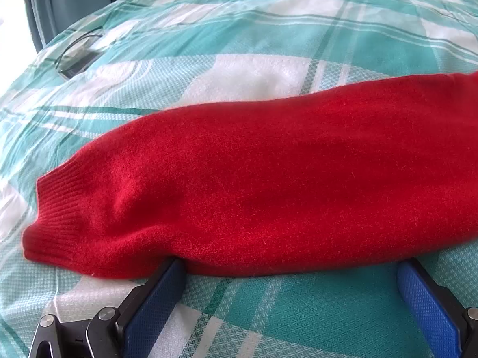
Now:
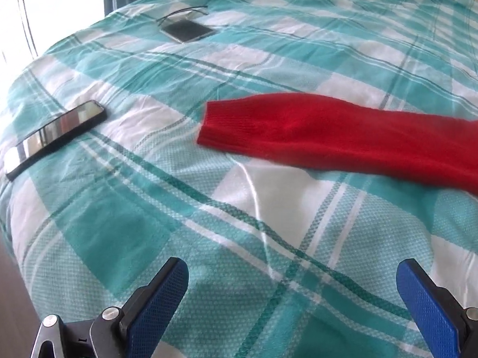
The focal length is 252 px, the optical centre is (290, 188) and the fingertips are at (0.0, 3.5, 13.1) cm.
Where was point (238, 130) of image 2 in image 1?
[64, 224]
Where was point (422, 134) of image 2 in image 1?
[395, 122]
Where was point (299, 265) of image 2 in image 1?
out of view
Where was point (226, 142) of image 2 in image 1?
[49, 252]
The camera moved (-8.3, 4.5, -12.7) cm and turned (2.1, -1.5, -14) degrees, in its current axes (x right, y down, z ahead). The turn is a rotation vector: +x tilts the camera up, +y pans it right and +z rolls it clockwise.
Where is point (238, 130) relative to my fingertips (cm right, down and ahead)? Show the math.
Match in image 1: (64, 224)
Lens distortion: too large to triangulate
Depth ~ 23.0 cm
Right of the camera ~ -5.0 cm
Down from the camera ~ -5.5 cm
From the fingertips = (right, down, depth) - fingertips = (-5.0, -5.5, 23.0) - (0.0, 3.5, 13.1) = (-5.0, -9.0, 9.9) cm
Between the fingers? no
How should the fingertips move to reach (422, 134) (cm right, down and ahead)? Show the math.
Match in image 1: (395, 122)
Lens distortion: too large to triangulate
Depth ~ 25.1 cm
Right of the camera ~ 14.9 cm
Down from the camera ~ -6.1 cm
From the fingertips = (right, down, depth) - fingertips = (14.9, -6.1, 25.1) - (0.0, 3.5, 13.1) = (14.9, -9.6, 12.0) cm
Between the fingers? no
